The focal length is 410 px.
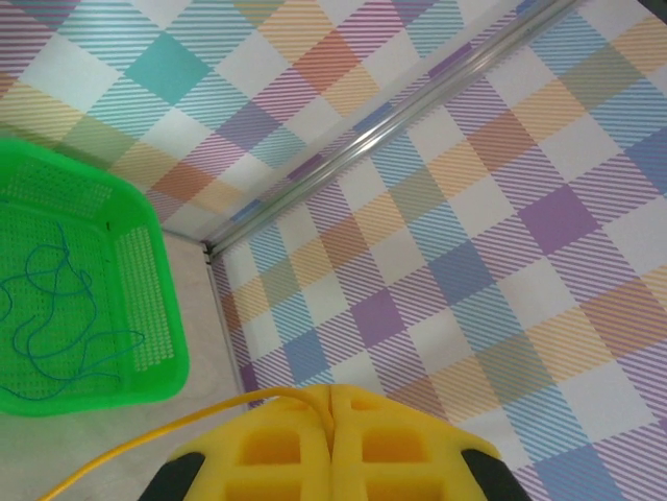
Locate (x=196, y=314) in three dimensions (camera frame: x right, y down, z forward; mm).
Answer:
(-260, 124, 811)

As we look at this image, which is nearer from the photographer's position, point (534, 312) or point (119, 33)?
point (119, 33)

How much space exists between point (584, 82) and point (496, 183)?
0.210 meters

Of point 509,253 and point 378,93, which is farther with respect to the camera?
point 378,93

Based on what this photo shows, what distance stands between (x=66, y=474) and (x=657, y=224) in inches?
33.62

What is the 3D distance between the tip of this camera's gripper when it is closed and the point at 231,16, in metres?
0.590

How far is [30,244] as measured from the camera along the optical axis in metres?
0.587

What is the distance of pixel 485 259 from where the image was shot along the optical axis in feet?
2.301

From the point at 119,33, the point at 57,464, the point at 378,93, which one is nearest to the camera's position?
the point at 57,464

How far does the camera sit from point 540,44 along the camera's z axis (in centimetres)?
72.0

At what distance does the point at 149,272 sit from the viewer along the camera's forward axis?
65.9 cm

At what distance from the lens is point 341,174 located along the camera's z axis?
88.6cm

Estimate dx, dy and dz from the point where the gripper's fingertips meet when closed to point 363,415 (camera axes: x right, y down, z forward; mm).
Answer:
(6, -5, -18)

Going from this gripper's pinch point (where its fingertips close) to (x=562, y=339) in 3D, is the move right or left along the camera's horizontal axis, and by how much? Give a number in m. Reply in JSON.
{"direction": "right", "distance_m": 0.357}

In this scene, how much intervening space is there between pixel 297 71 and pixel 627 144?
1.739 feet

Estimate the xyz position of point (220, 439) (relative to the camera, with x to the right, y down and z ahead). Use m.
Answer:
(-0.018, 0.031, 0.067)

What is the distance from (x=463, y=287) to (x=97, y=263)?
2.021 ft

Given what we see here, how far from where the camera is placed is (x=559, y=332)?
0.623 metres

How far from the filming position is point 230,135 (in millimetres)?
728

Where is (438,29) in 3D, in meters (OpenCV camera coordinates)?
(0.189, -0.380, 0.694)

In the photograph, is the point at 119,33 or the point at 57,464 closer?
the point at 57,464

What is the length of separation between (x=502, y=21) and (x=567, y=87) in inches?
6.63

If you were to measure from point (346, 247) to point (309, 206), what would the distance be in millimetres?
142

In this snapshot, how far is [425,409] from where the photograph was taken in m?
0.699

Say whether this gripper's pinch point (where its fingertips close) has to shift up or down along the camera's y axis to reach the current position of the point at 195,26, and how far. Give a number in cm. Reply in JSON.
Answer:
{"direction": "up", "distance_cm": 33.5}

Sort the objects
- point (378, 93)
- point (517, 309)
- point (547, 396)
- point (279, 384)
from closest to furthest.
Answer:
1. point (547, 396)
2. point (517, 309)
3. point (378, 93)
4. point (279, 384)

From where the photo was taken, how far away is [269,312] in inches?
35.72
